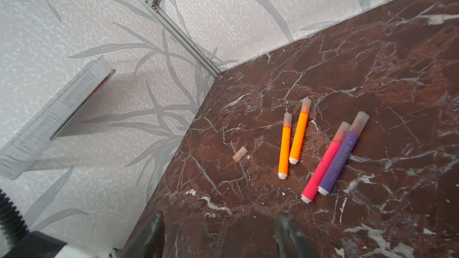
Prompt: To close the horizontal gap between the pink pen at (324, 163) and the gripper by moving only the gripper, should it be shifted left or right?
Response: Right.

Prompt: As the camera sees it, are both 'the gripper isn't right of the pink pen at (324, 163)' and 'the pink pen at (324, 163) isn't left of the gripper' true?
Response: Yes.

